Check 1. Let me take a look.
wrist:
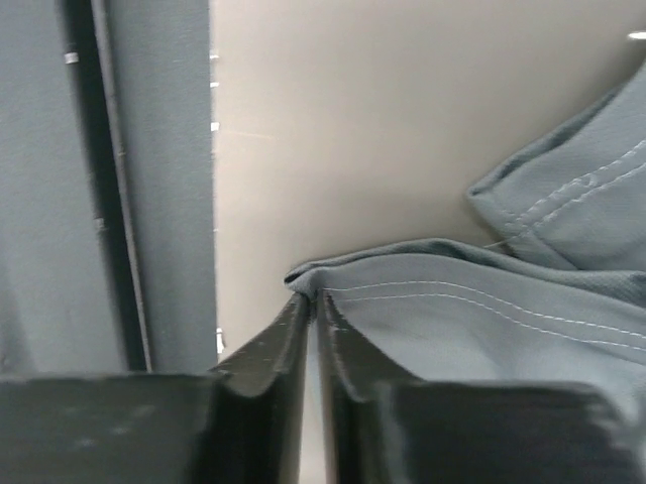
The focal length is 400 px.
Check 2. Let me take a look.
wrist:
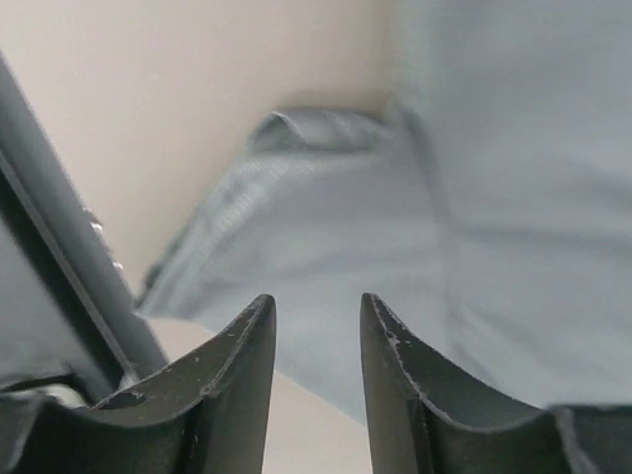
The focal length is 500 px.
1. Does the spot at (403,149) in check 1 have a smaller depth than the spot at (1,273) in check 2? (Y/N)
Y
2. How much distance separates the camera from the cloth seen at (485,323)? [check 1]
0.148 meters
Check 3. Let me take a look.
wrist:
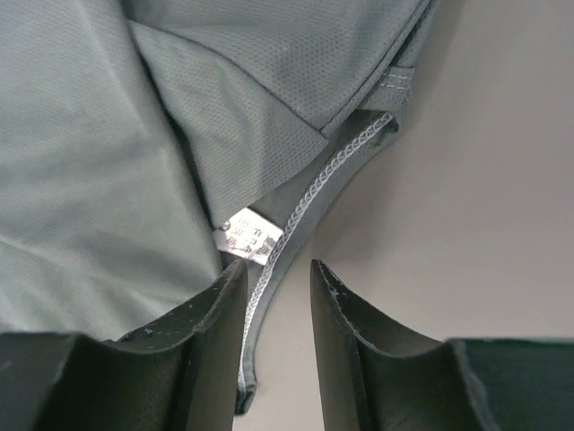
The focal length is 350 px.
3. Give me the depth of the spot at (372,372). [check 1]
0.075 meters
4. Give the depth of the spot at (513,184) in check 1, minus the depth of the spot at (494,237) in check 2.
-0.086 meters
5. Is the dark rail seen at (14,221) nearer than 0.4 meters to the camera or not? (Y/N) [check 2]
Y
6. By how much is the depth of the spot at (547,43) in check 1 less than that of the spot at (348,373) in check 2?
0.146 meters
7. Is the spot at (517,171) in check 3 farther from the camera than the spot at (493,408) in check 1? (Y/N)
Y
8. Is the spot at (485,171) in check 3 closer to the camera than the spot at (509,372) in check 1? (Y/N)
Y
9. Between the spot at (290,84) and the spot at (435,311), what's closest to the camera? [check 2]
The spot at (290,84)
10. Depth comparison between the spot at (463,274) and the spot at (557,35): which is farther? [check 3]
The spot at (463,274)
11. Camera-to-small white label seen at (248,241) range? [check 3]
0.152 meters
